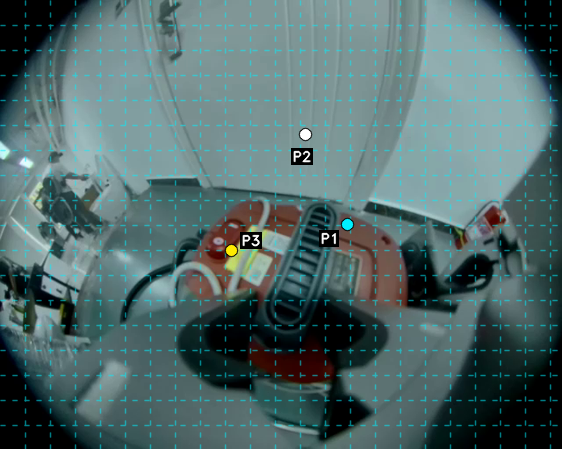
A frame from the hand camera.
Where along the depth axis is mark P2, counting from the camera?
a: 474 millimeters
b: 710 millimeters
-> a
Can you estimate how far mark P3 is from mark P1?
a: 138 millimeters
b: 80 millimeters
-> a
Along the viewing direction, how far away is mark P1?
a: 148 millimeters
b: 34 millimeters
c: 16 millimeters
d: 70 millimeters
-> a
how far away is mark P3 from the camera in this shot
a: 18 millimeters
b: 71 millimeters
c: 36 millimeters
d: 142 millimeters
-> d
